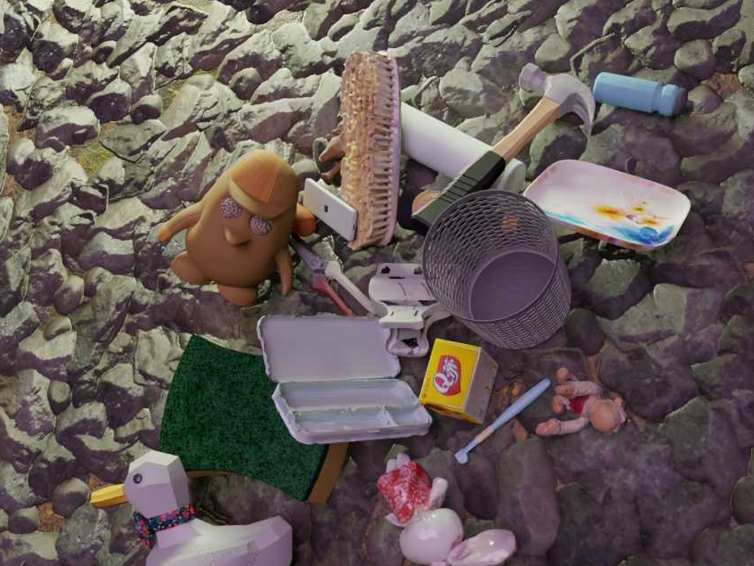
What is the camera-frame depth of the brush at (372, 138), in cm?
113.0
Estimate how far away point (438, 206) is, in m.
1.081
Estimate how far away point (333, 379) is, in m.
1.000
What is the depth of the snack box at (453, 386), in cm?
102.4
